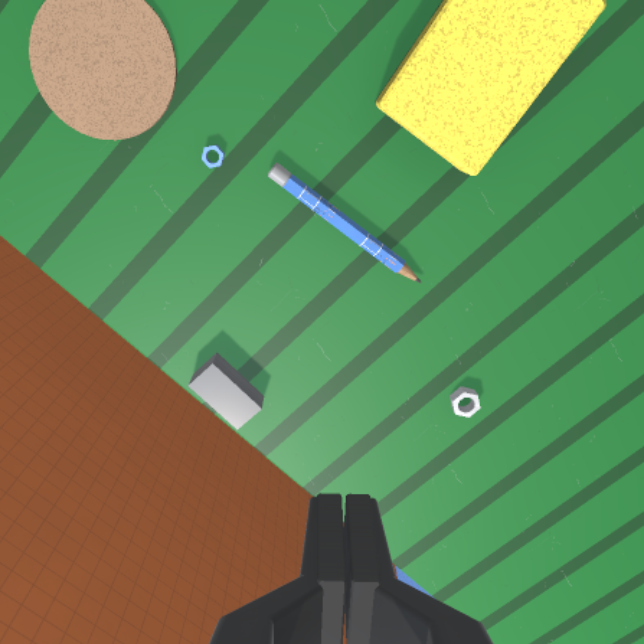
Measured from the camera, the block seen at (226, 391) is 42.4 cm away.
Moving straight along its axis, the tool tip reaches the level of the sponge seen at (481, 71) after 23.9 cm.
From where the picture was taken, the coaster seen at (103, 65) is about 35.9 cm away.
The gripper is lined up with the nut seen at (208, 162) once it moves 7.7 cm to the left and 6.4 cm up.
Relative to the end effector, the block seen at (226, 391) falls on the left.
